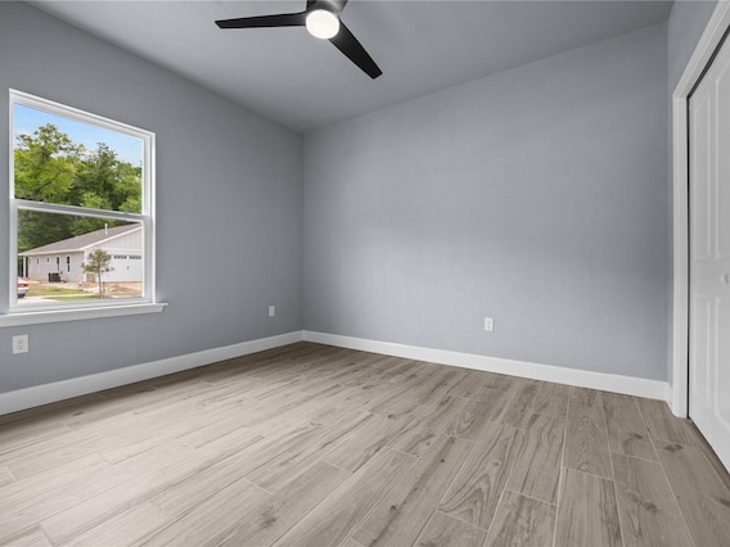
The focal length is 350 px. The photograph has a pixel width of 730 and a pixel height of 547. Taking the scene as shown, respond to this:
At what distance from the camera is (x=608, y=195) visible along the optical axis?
2.60 metres

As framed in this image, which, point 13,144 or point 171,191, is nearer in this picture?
point 13,144

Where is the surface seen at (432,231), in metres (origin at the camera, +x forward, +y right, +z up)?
(3.44, 0.67, 0.42)

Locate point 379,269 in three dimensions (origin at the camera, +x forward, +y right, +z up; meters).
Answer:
(3.79, 0.16, 0.05)

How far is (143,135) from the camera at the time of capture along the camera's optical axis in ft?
9.55

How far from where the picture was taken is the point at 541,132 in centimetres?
287

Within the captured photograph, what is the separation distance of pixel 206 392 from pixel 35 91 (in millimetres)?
2338

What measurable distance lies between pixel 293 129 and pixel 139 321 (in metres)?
2.79

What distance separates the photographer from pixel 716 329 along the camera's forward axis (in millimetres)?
1716

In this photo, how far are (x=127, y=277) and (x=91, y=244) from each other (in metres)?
0.36

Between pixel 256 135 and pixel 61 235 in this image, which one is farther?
pixel 256 135

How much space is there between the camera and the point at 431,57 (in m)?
2.86

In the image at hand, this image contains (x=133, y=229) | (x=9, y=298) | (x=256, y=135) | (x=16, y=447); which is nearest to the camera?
(x=16, y=447)

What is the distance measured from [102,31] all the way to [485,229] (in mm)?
3360

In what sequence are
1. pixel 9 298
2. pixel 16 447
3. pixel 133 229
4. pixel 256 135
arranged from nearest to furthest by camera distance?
1. pixel 16 447
2. pixel 9 298
3. pixel 133 229
4. pixel 256 135

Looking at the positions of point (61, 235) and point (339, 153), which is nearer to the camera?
point (61, 235)

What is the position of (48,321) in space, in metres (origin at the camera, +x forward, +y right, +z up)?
(2.32, -2.14, -0.33)

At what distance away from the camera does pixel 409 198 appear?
358 cm

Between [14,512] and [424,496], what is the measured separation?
1.57 metres

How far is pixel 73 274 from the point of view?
8.31 ft

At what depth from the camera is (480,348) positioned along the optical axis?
3149 mm

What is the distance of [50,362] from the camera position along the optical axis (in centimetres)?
235

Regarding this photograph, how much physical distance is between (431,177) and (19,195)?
3.18m
